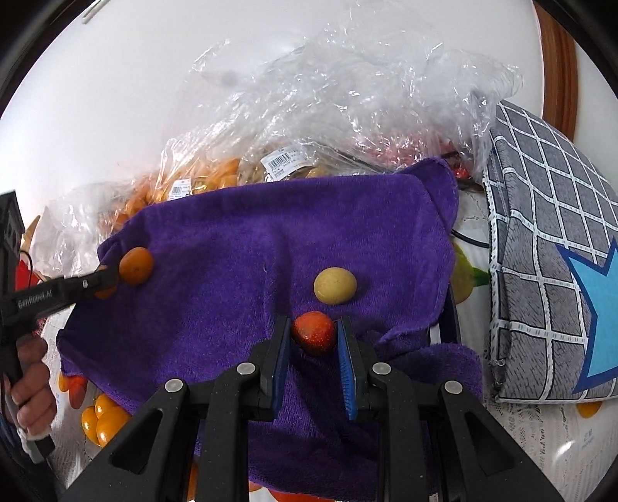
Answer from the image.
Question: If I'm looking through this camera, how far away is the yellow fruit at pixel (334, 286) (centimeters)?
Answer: ~14 cm

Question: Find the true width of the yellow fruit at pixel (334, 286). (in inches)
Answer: ~1 in

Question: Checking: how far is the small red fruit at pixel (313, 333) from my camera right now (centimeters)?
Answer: ~11 cm

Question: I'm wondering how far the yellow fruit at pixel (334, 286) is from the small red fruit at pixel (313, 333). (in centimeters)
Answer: ~4 cm

